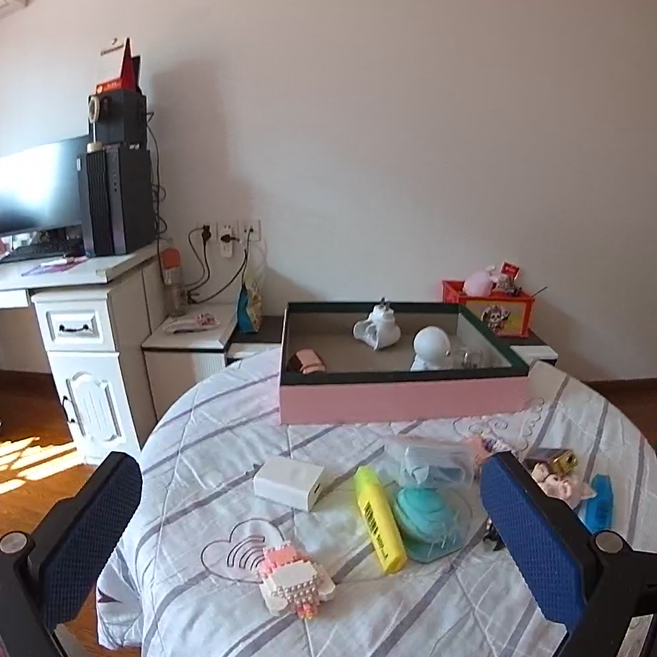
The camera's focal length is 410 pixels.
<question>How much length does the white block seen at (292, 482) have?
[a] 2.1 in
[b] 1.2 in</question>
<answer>[a]</answer>
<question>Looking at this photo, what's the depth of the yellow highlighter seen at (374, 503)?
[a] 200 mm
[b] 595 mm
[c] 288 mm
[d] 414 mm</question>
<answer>[c]</answer>
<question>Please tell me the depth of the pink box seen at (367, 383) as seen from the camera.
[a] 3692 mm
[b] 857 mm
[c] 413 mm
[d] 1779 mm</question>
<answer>[c]</answer>
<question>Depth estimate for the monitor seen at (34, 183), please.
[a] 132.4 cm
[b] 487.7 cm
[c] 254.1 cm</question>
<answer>[a]</answer>
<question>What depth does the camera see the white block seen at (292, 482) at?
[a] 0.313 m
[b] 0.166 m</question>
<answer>[a]</answer>
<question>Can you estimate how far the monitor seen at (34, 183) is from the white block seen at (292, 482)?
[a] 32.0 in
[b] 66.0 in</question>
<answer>[b]</answer>
